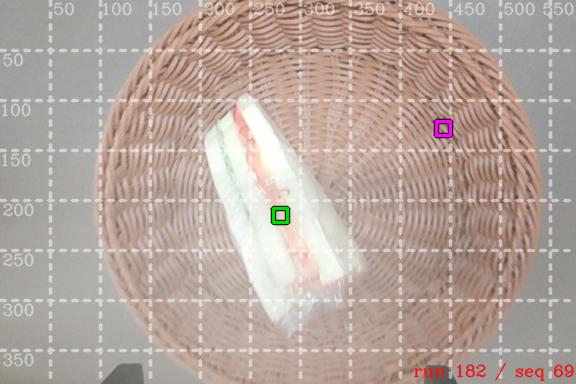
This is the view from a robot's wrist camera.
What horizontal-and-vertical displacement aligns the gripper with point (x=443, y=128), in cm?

9.9 right / 8.7 up

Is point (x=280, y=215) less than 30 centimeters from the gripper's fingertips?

yes

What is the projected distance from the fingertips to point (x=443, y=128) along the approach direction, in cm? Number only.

19.2

